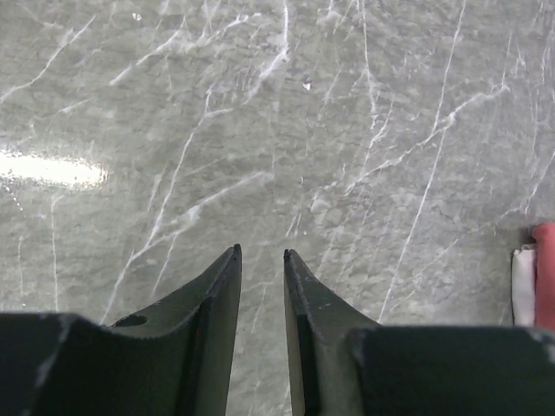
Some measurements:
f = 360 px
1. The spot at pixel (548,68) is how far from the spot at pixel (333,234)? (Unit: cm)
About 52.6 cm.
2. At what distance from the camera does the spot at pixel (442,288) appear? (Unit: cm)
About 47.5 cm.
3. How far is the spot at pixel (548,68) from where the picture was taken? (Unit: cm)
About 61.0 cm.
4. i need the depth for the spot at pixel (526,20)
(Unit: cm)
About 58.4 cm.
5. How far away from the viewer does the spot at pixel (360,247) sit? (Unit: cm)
About 41.6 cm.
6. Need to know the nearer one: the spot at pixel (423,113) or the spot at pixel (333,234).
The spot at pixel (333,234).
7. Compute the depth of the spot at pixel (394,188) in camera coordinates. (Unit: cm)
About 44.3 cm.
